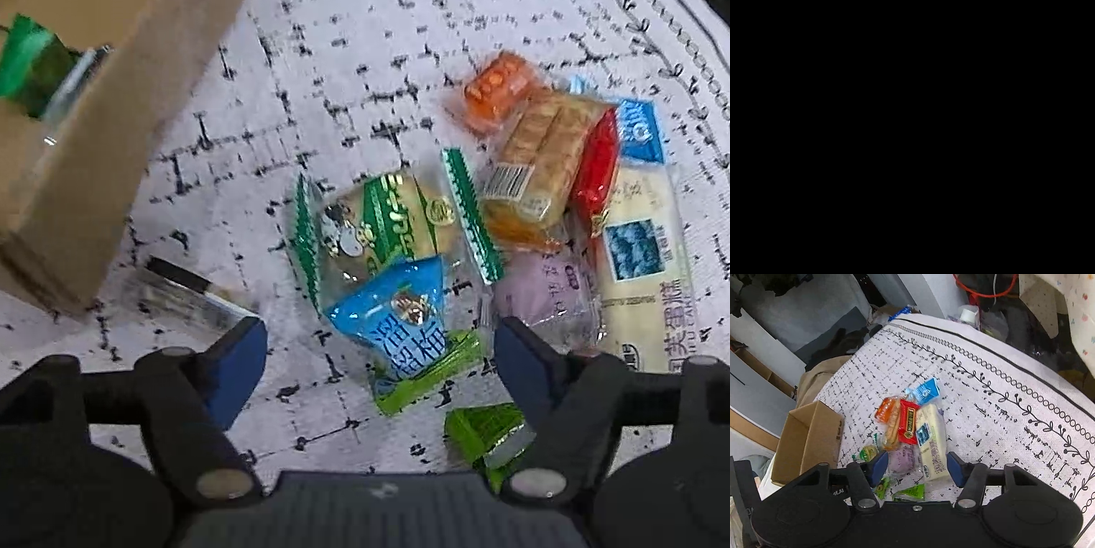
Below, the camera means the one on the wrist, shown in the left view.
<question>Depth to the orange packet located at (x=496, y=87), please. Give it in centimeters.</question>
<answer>25.2 centimeters</answer>
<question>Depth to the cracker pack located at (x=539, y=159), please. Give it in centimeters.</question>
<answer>22.9 centimeters</answer>
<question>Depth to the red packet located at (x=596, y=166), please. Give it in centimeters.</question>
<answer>23.0 centimeters</answer>
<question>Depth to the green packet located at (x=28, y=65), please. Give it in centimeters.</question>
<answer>18.7 centimeters</answer>
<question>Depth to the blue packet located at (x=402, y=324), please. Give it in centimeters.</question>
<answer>19.0 centimeters</answer>
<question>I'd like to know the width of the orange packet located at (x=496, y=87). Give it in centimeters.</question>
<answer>2.6 centimeters</answer>
